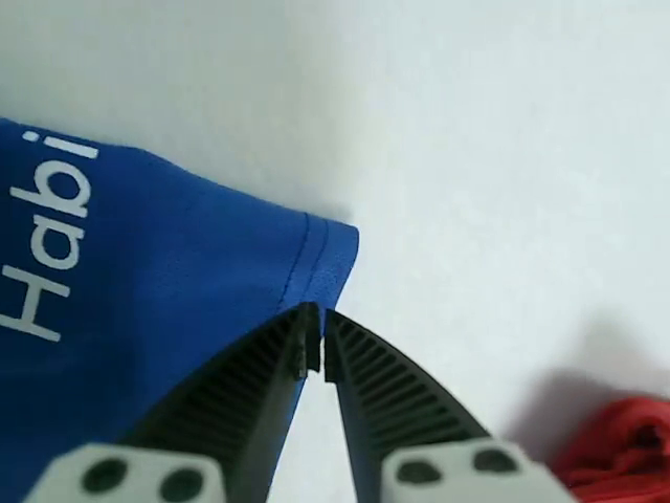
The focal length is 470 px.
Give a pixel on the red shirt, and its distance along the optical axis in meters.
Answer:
[623, 444], 0.149 meters

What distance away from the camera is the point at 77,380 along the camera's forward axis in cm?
15.1

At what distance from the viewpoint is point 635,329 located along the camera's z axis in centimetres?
16.0

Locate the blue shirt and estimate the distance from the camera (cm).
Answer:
(136, 304), 14.4 cm

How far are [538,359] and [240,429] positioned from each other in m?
0.115

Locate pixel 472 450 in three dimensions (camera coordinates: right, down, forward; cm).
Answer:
(2.1, 3.2, 7.7)

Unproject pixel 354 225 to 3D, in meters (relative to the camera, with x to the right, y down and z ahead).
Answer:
(0.003, -0.008, 0.145)

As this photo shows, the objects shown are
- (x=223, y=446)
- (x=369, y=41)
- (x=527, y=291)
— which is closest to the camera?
(x=223, y=446)

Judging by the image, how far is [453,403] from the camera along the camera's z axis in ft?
0.303

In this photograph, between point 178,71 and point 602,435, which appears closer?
point 178,71

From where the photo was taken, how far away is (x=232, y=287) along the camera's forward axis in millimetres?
143

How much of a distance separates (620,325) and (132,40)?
0.173m

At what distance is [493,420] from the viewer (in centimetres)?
17.2

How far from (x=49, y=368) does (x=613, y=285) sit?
18.3cm

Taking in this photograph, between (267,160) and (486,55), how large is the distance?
67 mm

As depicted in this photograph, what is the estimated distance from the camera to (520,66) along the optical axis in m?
0.131

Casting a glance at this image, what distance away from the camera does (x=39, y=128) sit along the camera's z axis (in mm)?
132

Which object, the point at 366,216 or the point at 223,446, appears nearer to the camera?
the point at 223,446

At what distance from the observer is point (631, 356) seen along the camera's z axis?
16.4cm
